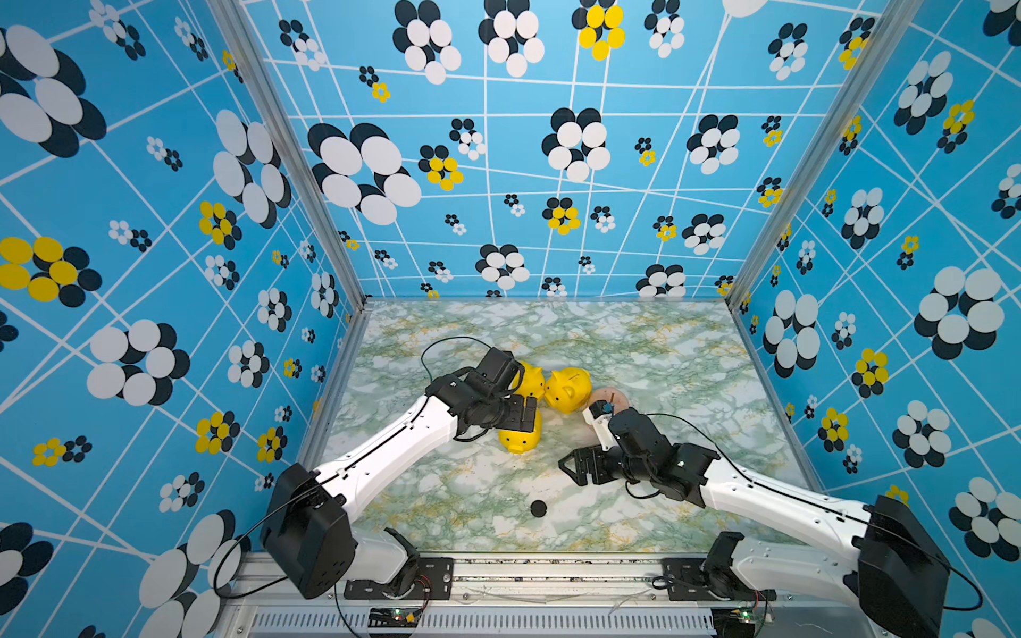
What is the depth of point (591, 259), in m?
1.16
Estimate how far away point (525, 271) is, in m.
1.20
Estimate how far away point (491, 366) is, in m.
0.63
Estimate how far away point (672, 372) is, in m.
1.06
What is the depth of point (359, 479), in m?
0.44
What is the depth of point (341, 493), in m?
0.43
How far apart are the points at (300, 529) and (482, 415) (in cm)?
26.4
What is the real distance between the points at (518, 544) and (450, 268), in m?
0.77
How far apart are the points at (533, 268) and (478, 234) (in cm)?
19.9
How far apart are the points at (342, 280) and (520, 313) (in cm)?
54.6
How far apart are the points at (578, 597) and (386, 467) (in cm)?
51.1
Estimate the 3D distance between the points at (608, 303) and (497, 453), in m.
0.58
